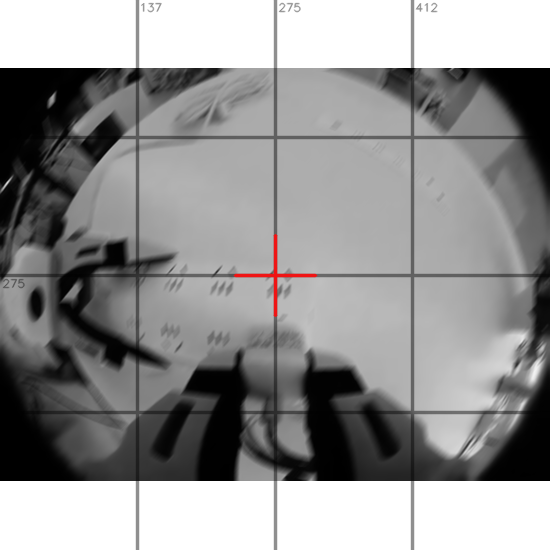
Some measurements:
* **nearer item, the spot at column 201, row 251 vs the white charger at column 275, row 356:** The white charger at column 275, row 356
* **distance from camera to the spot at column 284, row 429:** 0.140 meters
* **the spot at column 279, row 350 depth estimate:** 0.092 meters
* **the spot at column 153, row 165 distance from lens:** 0.205 meters
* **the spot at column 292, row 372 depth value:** 0.083 meters
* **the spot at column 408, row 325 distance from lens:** 0.163 meters
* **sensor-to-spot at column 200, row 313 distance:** 0.138 meters
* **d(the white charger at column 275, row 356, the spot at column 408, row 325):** 0.174 meters
